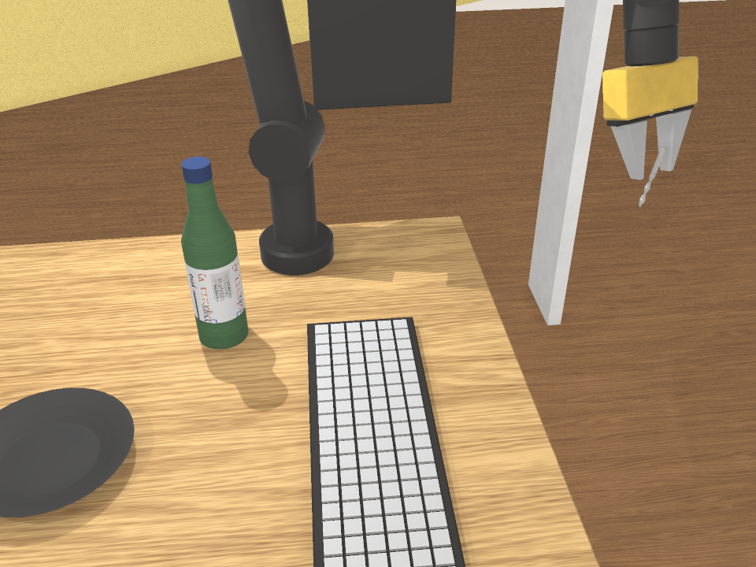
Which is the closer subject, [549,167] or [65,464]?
[65,464]

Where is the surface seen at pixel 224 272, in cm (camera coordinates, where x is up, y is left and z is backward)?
(1.3, 17.2, -84.9)

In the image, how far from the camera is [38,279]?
103.0 centimetres

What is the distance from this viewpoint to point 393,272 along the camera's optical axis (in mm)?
1036

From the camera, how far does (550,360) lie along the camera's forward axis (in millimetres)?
2264

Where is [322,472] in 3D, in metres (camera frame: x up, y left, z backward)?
(-0.182, 0.053, -0.730)

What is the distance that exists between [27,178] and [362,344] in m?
2.84

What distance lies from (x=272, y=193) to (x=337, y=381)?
0.949ft

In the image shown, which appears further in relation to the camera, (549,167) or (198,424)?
(549,167)

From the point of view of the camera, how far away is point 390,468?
2.403 feet

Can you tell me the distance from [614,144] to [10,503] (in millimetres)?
3222

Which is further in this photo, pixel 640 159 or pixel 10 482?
pixel 640 159

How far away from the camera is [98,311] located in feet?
3.18

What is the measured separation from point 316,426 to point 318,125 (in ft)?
1.30

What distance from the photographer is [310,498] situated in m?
0.73

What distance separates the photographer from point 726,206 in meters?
3.00

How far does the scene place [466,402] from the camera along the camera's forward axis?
2.723 ft
